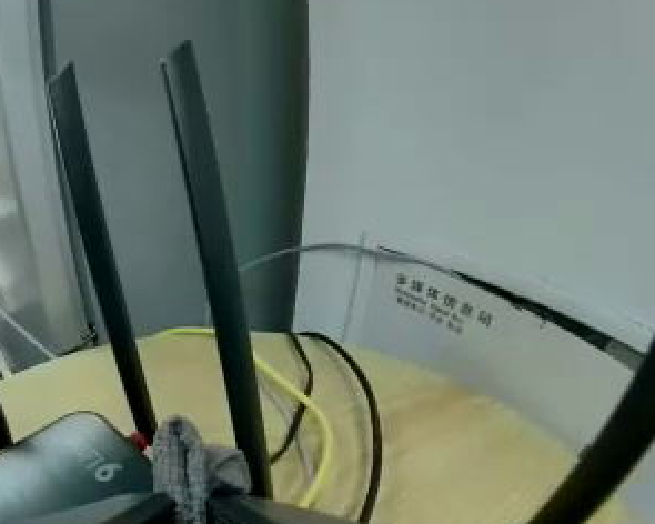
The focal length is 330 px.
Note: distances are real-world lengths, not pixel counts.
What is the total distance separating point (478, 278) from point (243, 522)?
294 mm

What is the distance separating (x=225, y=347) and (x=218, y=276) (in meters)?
0.02

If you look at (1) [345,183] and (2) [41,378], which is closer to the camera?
(2) [41,378]

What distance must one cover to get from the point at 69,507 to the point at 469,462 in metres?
0.24

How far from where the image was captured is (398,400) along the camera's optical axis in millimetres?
254

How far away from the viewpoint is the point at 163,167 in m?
0.37

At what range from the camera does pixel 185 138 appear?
8.7cm

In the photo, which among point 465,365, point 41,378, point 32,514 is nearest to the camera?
point 32,514

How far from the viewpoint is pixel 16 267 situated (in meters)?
0.25

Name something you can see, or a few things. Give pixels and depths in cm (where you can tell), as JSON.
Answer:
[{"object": "white label", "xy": [454, 303], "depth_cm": 31.8}, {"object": "yellow cable", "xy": [327, 429]}]

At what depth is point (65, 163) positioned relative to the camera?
4.10 inches

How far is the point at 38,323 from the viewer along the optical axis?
0.26 meters

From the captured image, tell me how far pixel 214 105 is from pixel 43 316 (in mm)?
345

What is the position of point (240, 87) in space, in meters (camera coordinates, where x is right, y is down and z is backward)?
(-0.110, -0.258, -0.471)

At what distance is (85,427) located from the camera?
121mm

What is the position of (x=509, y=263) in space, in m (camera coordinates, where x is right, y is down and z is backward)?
(0.157, -0.003, -0.300)

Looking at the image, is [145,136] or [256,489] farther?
[145,136]

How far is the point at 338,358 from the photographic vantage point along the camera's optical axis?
0.29m
